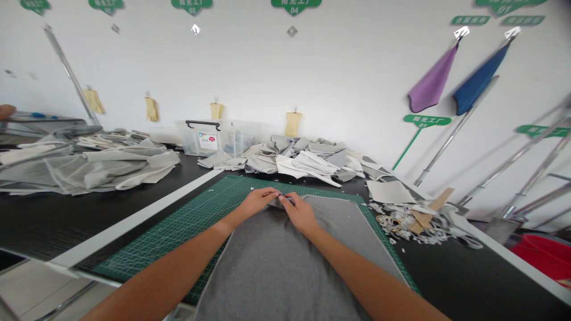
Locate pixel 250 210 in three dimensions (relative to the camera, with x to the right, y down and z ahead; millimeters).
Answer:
(-82, 178, 356)

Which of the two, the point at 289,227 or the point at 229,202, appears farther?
the point at 229,202

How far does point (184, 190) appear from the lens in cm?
52.1

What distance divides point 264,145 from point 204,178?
1.587 feet

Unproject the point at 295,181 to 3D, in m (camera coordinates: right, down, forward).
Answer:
(0.069, 0.151, 0.704)

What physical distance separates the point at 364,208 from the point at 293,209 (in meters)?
0.312

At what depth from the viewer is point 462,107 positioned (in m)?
0.961

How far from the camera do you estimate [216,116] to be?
136.8cm

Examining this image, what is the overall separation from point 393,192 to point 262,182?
1.936ft

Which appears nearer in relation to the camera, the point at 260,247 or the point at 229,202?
the point at 260,247

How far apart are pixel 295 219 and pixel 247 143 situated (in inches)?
34.34

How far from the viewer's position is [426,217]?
0.479m

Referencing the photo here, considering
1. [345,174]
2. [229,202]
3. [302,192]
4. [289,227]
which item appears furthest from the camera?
[345,174]

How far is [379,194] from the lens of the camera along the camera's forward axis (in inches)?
23.75

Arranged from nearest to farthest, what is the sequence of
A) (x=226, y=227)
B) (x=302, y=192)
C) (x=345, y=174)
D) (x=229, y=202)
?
1. (x=226, y=227)
2. (x=229, y=202)
3. (x=302, y=192)
4. (x=345, y=174)

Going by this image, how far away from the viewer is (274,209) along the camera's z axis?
1.525 feet

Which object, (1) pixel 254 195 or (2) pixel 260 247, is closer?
(2) pixel 260 247

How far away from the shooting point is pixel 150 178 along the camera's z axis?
1.836 feet

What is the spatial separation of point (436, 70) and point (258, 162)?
4.450 feet

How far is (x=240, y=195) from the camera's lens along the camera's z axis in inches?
20.59

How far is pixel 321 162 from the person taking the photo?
2.460ft

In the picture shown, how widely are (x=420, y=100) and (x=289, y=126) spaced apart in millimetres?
991

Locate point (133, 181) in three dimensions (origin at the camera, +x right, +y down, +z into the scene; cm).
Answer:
(-55.5, 10.7, 50.8)
